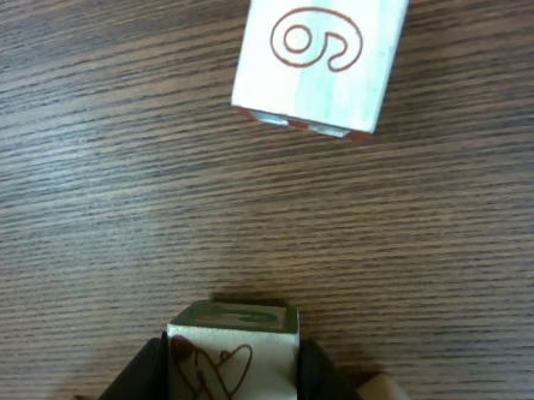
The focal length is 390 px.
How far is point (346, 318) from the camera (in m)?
0.113
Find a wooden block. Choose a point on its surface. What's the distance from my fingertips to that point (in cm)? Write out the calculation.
Where the fingertips would meet: pixel (232, 358), depth: about 9.5 cm
Wooden block: pixel (232, 340), depth: about 8.6 cm
Forward = object depth - fingertip depth = 8.6 - 9.5 = -0.9 cm
Right of the fingertips: about 0.0 cm
Down from the fingertips: about -0.7 cm
Distance = sqrt(forward^2 + right^2 + down^2) = sqrt((-0.9)^2 + 0.0^2 + (-0.7)^2) = 1.1 cm
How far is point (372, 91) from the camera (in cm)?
7.5
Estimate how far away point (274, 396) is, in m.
0.085
